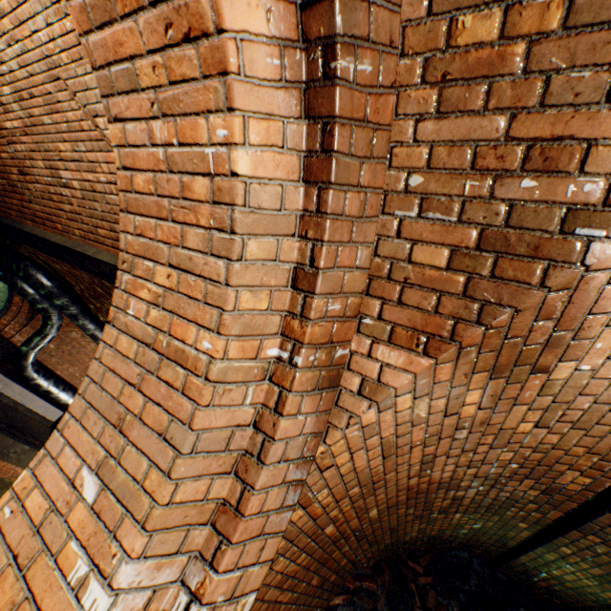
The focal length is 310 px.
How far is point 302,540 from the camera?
2.07 m

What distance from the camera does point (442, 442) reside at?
1.95m

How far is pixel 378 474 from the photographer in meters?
2.05

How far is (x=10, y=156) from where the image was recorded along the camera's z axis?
14.6 feet

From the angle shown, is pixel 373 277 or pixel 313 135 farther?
pixel 373 277

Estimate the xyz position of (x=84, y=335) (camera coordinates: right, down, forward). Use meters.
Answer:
(-10.52, 1.43, 14.55)

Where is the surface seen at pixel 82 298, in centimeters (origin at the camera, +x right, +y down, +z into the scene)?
(-759, -24, 1040)

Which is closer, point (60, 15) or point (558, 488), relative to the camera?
point (60, 15)

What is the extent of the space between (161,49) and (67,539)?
1.58 meters

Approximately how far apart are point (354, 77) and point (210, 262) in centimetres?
75

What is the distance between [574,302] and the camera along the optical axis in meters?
1.12

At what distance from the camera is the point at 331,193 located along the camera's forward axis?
3.43ft

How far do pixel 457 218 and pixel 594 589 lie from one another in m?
4.67

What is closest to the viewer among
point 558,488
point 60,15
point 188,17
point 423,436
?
point 188,17

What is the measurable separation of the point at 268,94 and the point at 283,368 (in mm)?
920

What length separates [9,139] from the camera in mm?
4121

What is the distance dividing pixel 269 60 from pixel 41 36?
2874 mm

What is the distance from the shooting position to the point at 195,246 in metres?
1.05

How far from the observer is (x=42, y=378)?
11312mm

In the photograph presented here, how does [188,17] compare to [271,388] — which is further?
[271,388]

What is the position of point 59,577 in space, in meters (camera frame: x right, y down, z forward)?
(-0.78, 0.86, 0.97)

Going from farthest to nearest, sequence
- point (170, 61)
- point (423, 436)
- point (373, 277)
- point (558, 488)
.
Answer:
point (558, 488) > point (423, 436) > point (373, 277) > point (170, 61)

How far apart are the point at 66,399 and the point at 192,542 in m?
14.5
